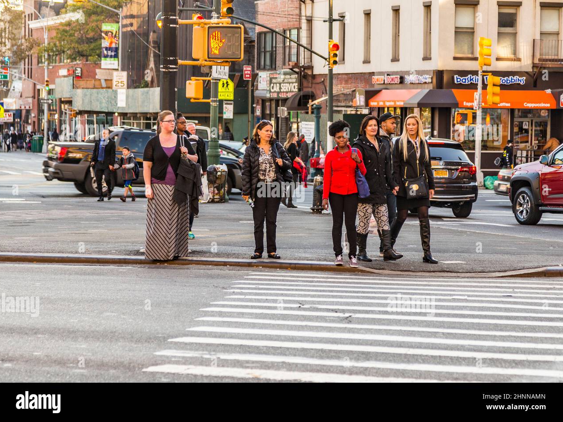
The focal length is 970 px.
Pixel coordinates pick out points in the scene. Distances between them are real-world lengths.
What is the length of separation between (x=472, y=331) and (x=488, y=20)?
35.2 meters

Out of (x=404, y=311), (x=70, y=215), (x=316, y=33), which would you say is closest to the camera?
(x=404, y=311)

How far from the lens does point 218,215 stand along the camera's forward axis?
21.0 metres

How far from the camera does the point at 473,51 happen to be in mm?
41724

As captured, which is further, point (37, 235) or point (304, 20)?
point (304, 20)

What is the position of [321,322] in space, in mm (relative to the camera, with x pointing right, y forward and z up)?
(355, 8578, -982)

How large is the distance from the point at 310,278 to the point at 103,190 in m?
15.1

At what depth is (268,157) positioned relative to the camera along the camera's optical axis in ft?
42.2

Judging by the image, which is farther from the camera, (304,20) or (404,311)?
(304,20)

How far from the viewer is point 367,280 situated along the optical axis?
11.5 metres

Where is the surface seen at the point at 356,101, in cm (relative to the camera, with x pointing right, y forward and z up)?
(361, 4660, 525)

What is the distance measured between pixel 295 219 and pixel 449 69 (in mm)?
22592

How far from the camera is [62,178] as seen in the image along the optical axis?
26996 mm

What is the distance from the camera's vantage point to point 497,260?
43.7 feet

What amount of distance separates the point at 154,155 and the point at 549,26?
3311 cm

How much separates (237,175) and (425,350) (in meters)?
20.9

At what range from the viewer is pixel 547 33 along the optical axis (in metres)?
42.1

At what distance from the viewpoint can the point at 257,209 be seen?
13.0 meters

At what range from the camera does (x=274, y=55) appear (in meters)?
55.8

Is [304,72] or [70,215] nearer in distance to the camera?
[70,215]

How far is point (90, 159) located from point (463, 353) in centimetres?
2039

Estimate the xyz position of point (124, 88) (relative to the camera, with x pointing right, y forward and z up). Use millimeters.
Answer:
(-11504, 71180, 8960)

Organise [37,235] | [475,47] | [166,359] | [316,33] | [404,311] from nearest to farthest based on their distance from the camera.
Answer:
[166,359] < [404,311] < [37,235] < [475,47] < [316,33]
